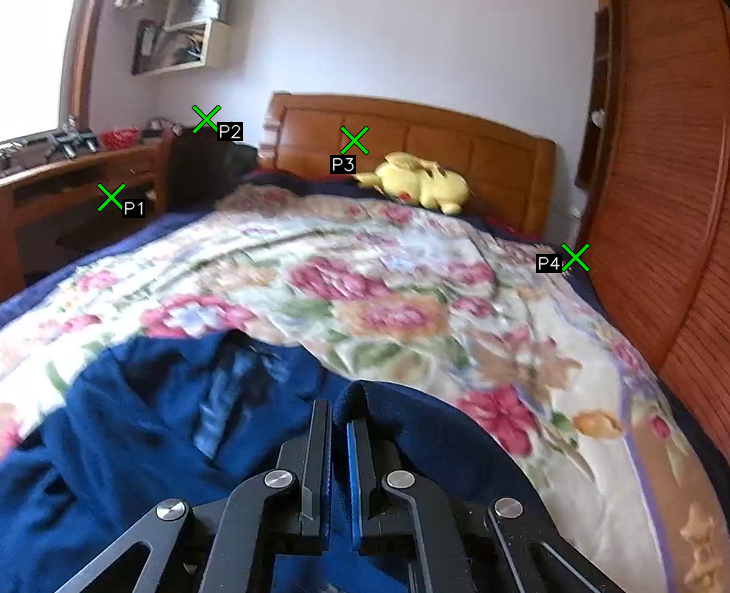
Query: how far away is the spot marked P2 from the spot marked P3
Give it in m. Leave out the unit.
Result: 0.87
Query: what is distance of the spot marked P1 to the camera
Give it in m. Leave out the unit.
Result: 1.13
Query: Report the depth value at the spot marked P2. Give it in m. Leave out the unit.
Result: 1.61
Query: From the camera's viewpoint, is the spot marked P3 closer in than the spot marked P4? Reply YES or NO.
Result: NO
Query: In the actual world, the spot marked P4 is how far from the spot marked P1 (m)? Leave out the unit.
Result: 1.88
